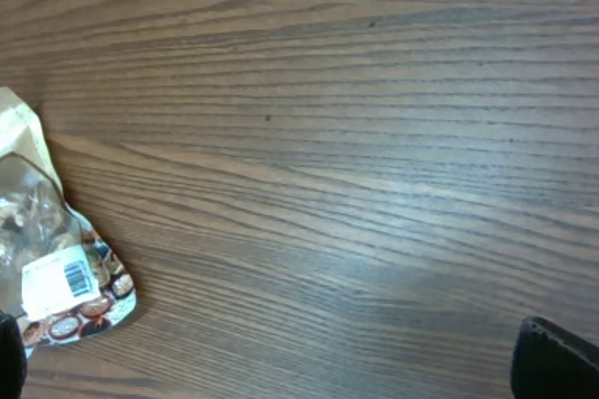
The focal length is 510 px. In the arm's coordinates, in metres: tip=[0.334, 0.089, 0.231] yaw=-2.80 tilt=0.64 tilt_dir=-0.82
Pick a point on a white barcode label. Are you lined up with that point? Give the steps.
White barcode label: pixel (60, 286)
Where the gripper would land if lowered straight down: (373, 268)
Error right in the picture ≈ -0.211 m
Error up in the picture ≈ -0.015 m
Picture right, in the arm's axes = (cos(yaw), sin(yaw)) = (cos(-2.80), sin(-2.80)) = (-0.942, -0.335)
Picture up, in the arm's axes = (-sin(yaw), cos(yaw)) = (0.335, -0.942)
Move = error right · picture right + error up · picture up = -0.211 · (-0.942, -0.335) + (-0.015) · (0.335, -0.942) = (0.194, 0.085) m
Goal = tip + move = (0.334, 0.089) + (0.194, 0.085) = (0.528, 0.174) m
Distance to move = √(0.194² + 0.085²) = 0.212 m
Lined up (within 0.02 m)? 0.212 ≥ 0.02, so no
